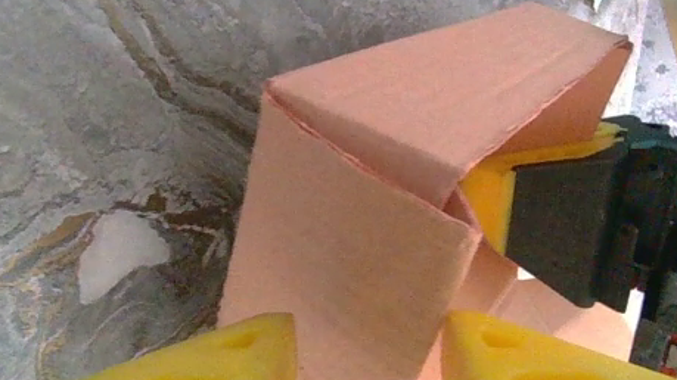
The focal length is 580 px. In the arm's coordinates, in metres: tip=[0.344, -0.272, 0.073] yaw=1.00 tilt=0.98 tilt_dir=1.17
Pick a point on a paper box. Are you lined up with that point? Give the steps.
Paper box: at (359, 239)
Spot straight below the gripper: (357, 339)
Offset right in the picture ≈ 0.004 m
Offset up in the picture ≈ 0.016 m
Picture right, in the arm's axes = (cos(yaw), sin(yaw)) = (cos(1.00), sin(1.00)) = (0.540, 0.841)
Picture up, in the arm's axes = (-sin(yaw), cos(yaw)) = (-0.841, 0.540)
Move = offset right * picture right + offset up * picture up = 0.004 * (0.540, 0.841) + 0.016 * (-0.841, 0.540) = (-0.011, 0.012) m
Target = tip + move = (0.344, -0.272) + (-0.011, 0.012) = (0.333, -0.260) m
Length of the move = sqrt((-0.011)^2 + 0.012^2) = 0.016 m
Lined up (within 0.02 m)? 0.016 < 0.02, so yes
